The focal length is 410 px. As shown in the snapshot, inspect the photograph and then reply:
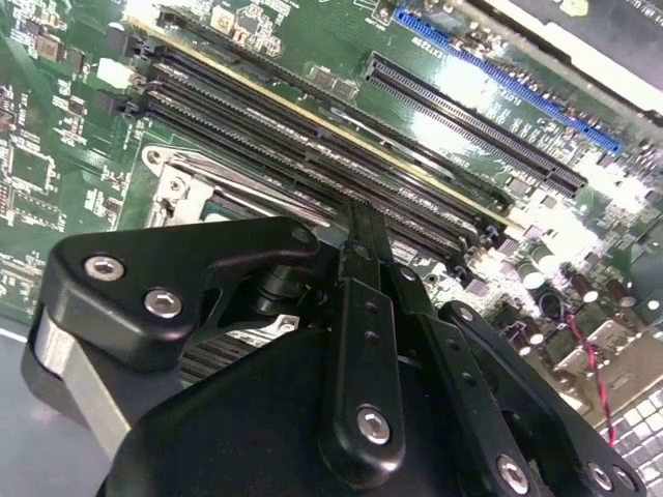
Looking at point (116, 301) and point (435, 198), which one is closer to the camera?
point (116, 301)

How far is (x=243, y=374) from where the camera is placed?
7.2 cm

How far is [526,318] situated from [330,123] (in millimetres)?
125

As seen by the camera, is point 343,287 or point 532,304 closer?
point 343,287

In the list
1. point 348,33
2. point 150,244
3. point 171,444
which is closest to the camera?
point 171,444

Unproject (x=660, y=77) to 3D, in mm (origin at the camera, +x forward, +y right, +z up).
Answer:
(76, 61, 31)

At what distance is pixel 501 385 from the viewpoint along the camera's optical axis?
10.3 cm

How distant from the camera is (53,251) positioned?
71 mm

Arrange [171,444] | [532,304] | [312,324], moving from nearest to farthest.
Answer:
[171,444], [312,324], [532,304]

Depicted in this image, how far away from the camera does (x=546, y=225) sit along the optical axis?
16.8 cm

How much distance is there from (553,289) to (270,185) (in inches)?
5.17

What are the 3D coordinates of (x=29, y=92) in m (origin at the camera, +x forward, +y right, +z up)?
(0.152, -0.113, 0.057)

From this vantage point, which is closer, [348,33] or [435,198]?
[348,33]

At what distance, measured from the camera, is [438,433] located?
0.258 feet

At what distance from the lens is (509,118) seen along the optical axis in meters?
0.148

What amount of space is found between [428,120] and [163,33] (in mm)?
94

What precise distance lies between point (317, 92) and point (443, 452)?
11.9 centimetres

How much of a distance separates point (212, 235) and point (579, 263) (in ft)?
0.514

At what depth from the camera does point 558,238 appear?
0.170 metres

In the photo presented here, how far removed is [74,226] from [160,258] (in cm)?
12.6

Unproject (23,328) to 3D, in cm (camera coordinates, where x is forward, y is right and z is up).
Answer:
(20.8, -15.7, -4.3)

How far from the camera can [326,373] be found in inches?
3.04

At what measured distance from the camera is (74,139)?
16.0 cm
